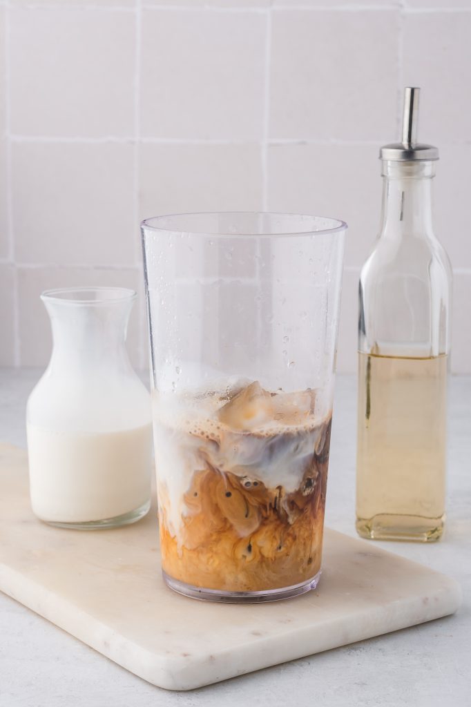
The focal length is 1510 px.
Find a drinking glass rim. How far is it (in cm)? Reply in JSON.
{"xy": [215, 234], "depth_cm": 70.2}
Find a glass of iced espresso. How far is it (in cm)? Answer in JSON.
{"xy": [241, 395], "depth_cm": 72.1}
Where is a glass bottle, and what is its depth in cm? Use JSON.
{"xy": [402, 353], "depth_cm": 83.3}
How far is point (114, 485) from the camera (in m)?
0.827
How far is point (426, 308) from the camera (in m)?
0.832
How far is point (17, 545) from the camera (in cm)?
79.2
